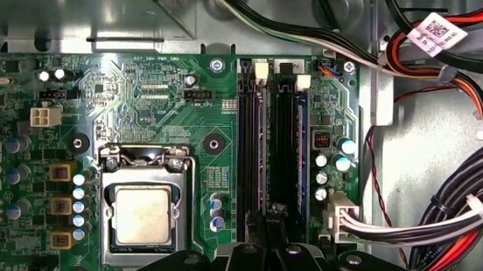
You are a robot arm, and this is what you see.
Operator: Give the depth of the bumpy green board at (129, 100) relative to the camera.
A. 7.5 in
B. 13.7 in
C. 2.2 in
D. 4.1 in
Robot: A
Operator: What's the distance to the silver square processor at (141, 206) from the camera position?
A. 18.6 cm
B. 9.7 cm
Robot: A
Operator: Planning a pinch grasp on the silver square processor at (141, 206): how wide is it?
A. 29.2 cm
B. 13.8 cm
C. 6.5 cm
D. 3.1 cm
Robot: D
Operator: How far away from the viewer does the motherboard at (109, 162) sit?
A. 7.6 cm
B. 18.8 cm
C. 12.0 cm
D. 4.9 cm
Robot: B
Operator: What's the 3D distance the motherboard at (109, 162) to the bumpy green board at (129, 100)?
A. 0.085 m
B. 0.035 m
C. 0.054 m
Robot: B
